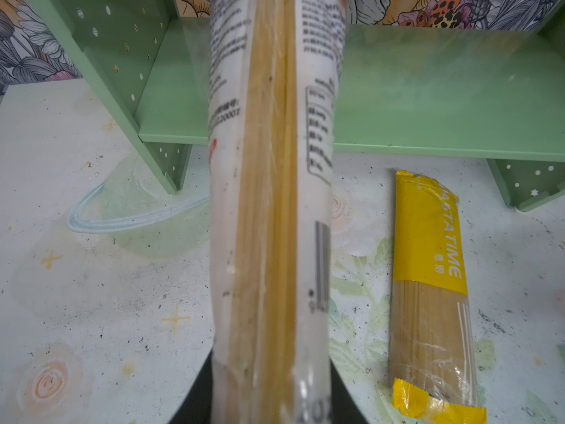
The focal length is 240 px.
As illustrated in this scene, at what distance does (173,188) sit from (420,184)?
1.119ft

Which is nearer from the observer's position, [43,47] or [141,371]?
[141,371]

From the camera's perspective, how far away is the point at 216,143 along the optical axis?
0.255 ft

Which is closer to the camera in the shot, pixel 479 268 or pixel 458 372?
pixel 458 372

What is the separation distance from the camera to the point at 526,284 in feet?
1.071

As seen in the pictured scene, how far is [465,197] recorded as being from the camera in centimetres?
37.3

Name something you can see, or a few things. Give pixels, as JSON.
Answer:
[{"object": "red-end bag", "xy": [268, 184]}]

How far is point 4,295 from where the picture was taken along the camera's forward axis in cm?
27.3

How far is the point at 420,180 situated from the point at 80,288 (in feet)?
1.530

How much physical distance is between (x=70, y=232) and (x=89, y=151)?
0.432 ft

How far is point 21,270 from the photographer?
0.286 metres

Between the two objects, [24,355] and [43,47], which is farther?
[43,47]

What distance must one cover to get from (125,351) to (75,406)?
0.201 feet

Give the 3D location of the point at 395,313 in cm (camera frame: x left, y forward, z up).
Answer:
(-13.0, 28.9, -11.0)

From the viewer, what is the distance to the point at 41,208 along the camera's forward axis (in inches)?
12.61

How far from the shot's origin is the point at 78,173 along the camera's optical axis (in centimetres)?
34.6

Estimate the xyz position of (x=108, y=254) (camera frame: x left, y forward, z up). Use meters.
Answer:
(0.230, 0.302, -0.052)

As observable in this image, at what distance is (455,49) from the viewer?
1.013 feet
